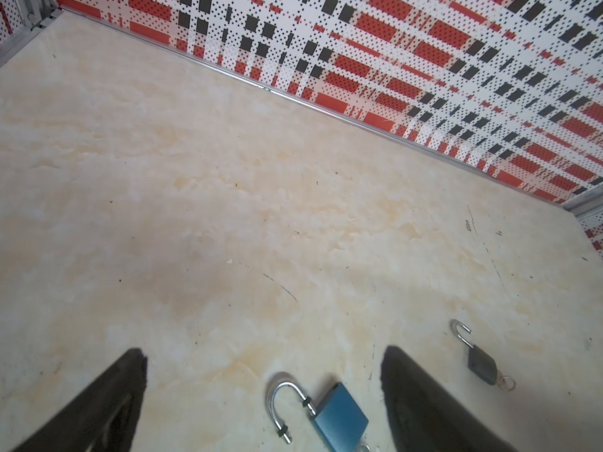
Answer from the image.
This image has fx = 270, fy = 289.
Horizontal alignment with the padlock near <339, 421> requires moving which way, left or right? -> Right
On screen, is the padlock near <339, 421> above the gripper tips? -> No
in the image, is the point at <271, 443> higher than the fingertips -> No
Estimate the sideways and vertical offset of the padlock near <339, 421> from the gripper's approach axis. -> 71mm to the right; 184mm down
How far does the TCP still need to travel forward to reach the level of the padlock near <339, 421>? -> 78mm
